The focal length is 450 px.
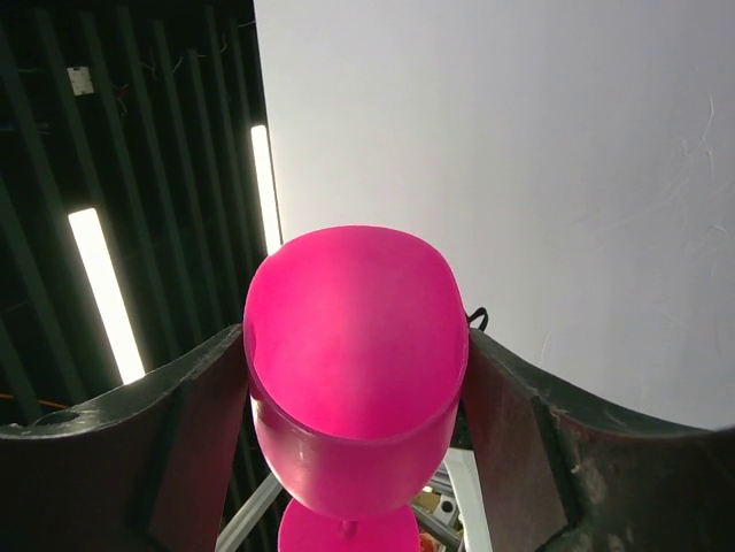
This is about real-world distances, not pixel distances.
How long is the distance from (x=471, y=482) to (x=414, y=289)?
34.4 cm

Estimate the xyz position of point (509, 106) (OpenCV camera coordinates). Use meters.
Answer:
(0.202, -0.238, 0.611)

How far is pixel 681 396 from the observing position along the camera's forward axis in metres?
0.663

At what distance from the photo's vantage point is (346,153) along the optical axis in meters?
0.754

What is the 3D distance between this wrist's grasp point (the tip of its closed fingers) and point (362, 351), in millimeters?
11

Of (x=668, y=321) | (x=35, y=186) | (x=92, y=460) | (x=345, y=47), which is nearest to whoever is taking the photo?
(x=92, y=460)

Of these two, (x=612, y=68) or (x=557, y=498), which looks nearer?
(x=557, y=498)

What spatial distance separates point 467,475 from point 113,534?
0.411 m

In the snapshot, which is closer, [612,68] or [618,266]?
[612,68]

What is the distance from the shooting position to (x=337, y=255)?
0.525 feet

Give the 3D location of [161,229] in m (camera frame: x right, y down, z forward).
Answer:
(-0.733, -0.190, 1.646)

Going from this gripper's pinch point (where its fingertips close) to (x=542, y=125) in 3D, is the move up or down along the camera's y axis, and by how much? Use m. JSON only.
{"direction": "up", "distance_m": 0.226}

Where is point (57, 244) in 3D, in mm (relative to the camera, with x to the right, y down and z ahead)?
(-1062, -129, 1564)

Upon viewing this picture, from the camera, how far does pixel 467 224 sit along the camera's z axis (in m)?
0.708

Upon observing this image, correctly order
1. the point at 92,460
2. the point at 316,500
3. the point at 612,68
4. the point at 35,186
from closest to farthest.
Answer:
the point at 92,460, the point at 316,500, the point at 612,68, the point at 35,186

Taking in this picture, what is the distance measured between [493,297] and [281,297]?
0.635 meters

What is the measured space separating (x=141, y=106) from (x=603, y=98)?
1383mm

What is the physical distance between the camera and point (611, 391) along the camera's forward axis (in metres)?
0.710

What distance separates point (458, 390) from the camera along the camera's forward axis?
0.128 m

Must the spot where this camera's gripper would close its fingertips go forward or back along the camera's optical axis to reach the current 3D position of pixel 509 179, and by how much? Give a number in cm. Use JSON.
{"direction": "forward", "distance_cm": 50.1}

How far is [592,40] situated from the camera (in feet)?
1.760

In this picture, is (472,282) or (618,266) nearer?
(618,266)

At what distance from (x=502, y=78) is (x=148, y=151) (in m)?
1.293

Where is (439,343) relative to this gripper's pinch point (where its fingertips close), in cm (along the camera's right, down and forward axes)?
(2.8, 0.3, 0.3)

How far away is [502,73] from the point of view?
0.598 m

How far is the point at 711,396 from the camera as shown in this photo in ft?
2.115

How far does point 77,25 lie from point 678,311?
168.5 cm
